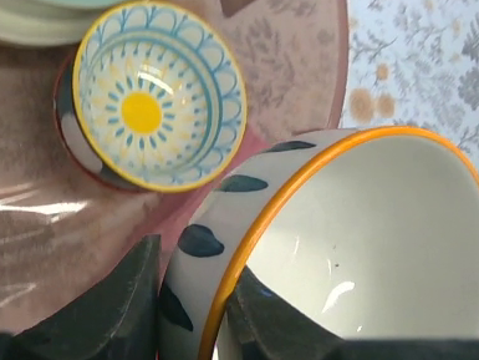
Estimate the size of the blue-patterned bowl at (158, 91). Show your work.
Real size ≈ 12.3 cm
Edge pixels: (159, 1), (159, 191)
Size in pixels = 191 - 1 = 190 px
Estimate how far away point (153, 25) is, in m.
0.324
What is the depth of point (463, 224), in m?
0.159
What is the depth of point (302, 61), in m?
0.502
